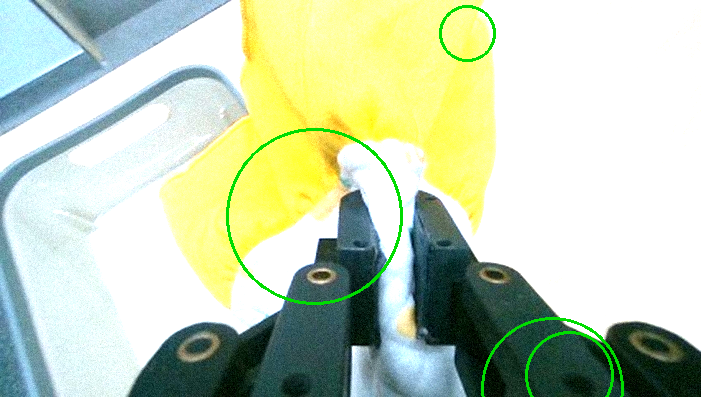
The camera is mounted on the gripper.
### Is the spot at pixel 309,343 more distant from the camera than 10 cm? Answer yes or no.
no

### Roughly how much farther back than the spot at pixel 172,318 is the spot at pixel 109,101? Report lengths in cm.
Roughly 10.6 cm farther from the camera.

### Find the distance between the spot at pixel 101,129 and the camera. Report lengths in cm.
27.7 cm.

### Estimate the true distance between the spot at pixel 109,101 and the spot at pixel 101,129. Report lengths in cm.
Roughly 15.5 cm in a straight line.

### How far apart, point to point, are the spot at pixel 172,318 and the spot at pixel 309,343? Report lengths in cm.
Estimated: 28.7 cm.

